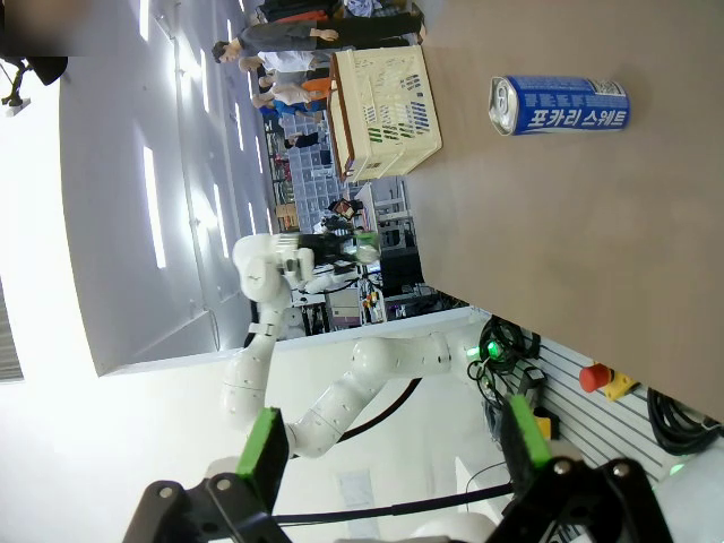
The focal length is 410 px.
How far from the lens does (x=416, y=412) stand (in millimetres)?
1263

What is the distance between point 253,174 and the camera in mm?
5068

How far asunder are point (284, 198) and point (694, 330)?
5028mm

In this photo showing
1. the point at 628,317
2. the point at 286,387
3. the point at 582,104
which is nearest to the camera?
the point at 582,104

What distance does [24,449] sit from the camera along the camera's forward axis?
1.36 m

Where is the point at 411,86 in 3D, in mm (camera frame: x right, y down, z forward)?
(126, -423, 807)

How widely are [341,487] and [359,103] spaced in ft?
3.79

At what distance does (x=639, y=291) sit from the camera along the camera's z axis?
37.3 centimetres

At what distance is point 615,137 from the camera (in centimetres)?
35.5

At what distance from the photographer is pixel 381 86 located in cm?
79.7

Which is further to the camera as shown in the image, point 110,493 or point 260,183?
point 260,183

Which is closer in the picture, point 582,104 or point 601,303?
point 582,104

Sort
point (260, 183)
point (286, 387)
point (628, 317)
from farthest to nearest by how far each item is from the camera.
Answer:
1. point (260, 183)
2. point (286, 387)
3. point (628, 317)

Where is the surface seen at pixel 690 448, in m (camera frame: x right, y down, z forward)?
(0.408, 0.198, 0.343)

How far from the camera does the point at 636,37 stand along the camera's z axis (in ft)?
0.88

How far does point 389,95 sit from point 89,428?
158.8cm

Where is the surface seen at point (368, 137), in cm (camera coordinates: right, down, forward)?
(3.2, -29.8, 79.9)

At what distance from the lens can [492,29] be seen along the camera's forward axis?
0.56 meters

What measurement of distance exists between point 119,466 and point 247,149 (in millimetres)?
4474

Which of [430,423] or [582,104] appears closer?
[582,104]

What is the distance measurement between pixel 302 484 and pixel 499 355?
0.81m

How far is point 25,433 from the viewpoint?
136.8 cm

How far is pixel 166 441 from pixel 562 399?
4.218 feet
